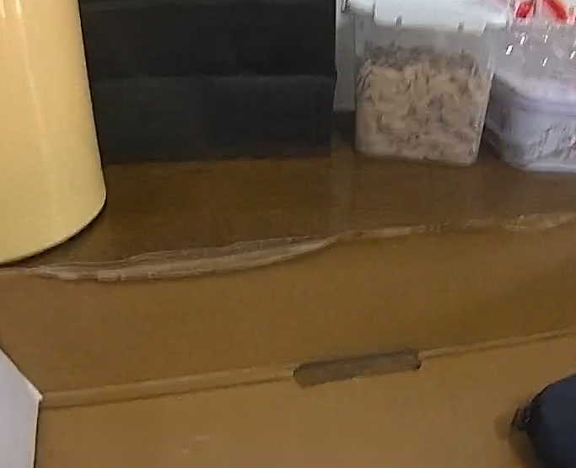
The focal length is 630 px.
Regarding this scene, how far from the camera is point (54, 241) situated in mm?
365

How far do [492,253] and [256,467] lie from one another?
133 mm

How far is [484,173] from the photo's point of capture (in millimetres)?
471

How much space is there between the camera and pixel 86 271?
0.733 ft

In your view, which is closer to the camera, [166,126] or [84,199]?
[84,199]

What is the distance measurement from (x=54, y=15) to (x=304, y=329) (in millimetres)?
224

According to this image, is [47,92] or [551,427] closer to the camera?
[551,427]

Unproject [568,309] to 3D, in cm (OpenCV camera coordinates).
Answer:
(14.2, 3.3, 29.3)

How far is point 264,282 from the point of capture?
0.242 m

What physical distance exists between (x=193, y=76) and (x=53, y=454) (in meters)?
0.303

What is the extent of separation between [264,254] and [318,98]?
0.251 metres

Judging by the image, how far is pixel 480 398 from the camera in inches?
10.29

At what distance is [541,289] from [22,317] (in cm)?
22.8

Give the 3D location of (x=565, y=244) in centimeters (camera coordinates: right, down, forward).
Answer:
(12.7, 0.1, 26.9)

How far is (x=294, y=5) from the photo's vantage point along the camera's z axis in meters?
0.429

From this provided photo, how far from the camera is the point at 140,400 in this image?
9.96 inches

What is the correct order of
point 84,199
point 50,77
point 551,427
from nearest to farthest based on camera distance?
point 551,427 < point 50,77 < point 84,199

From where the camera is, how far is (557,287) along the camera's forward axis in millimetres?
283

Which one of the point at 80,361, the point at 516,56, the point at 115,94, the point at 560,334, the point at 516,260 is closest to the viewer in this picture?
the point at 80,361

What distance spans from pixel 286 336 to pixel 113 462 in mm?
87

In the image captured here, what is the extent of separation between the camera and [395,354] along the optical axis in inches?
10.99

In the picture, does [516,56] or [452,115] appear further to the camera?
[516,56]

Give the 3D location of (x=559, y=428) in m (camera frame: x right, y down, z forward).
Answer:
(0.104, 0.069, 0.214)
